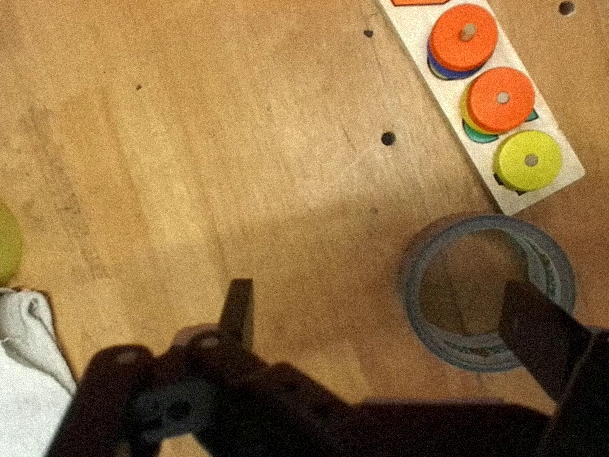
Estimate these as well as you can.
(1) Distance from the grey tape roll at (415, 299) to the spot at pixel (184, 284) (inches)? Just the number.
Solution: 6.5
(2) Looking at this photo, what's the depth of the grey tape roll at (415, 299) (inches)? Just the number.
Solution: 10.4
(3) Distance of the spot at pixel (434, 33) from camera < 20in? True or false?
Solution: True.
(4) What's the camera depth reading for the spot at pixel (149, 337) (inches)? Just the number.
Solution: 13.5
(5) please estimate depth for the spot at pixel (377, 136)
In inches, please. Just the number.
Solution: 12.3
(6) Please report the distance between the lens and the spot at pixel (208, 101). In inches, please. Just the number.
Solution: 12.8
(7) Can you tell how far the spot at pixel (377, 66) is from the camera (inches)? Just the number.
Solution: 12.2
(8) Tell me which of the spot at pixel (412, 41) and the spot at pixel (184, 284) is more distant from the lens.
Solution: spot at pixel (184, 284)
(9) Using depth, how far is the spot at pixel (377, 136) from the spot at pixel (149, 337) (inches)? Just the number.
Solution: 8.6
